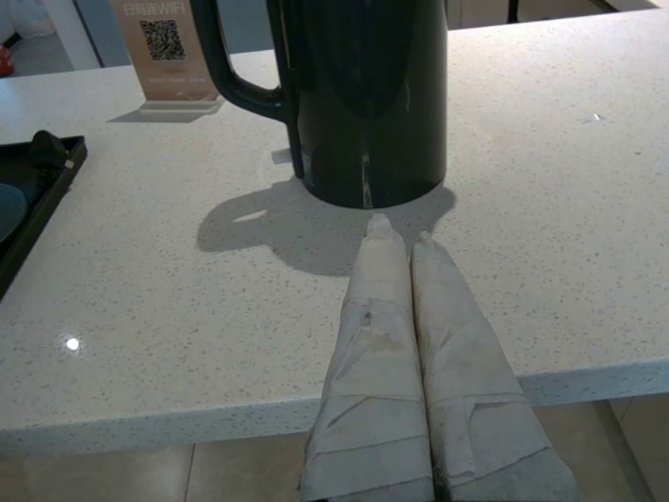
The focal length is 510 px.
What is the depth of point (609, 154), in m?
0.479
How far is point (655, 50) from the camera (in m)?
0.625
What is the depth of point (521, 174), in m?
0.465
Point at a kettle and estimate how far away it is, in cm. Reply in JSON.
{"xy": [369, 96], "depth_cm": 37.8}
